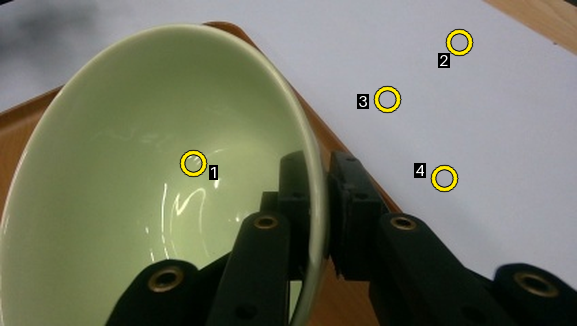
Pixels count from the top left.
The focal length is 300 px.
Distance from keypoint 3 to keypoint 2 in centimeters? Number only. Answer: 10.2
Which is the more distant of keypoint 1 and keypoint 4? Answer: keypoint 4
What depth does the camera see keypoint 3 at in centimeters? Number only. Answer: 25.0
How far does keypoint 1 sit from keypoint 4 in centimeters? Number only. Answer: 17.3
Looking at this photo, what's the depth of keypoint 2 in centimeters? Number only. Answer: 27.7
